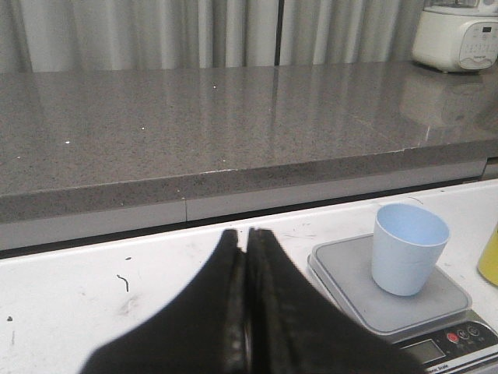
Query: So how long's the cup near (x=397, y=261)?
A) 101 mm B) 57 mm C) 182 mm
Result: A
Query: Find the distance between the scale near (x=433, y=323) and the cup near (x=397, y=261).
A) 147 mm B) 78 mm
Result: B
